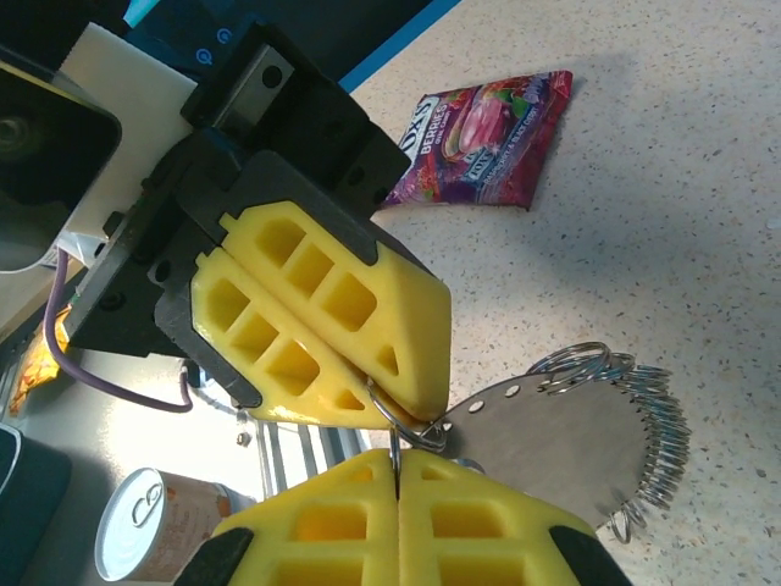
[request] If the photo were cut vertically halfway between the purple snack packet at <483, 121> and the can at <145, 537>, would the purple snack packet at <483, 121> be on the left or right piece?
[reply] Right.
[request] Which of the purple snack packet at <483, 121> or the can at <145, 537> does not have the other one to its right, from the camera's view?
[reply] The purple snack packet.
